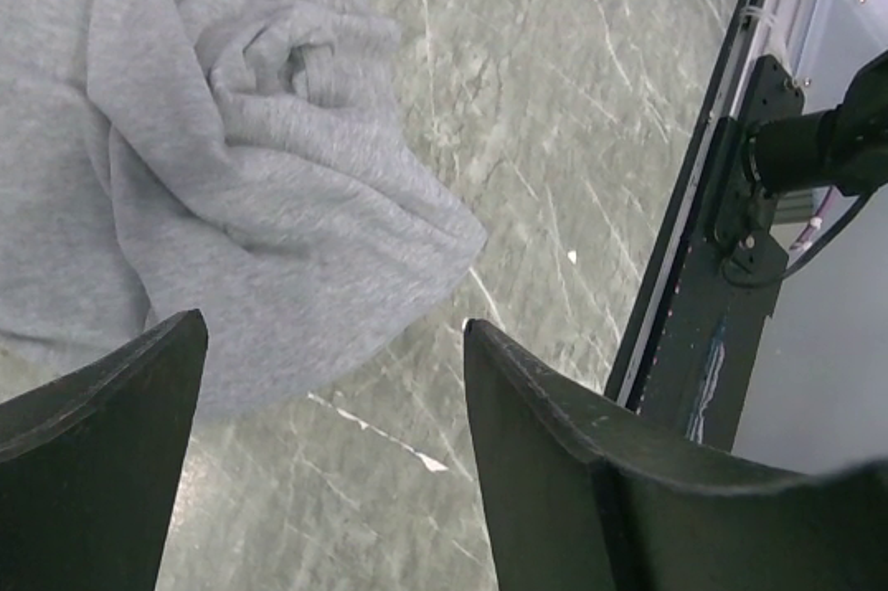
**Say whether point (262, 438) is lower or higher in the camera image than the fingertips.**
In the camera image, point (262, 438) appears lower than the fingertips.

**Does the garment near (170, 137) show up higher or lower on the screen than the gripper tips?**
The garment near (170, 137) is higher in the camera image.

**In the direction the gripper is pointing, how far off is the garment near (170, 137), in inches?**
Something like 4.8 inches.

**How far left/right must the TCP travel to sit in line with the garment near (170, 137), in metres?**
It's 0.072 metres to the left.

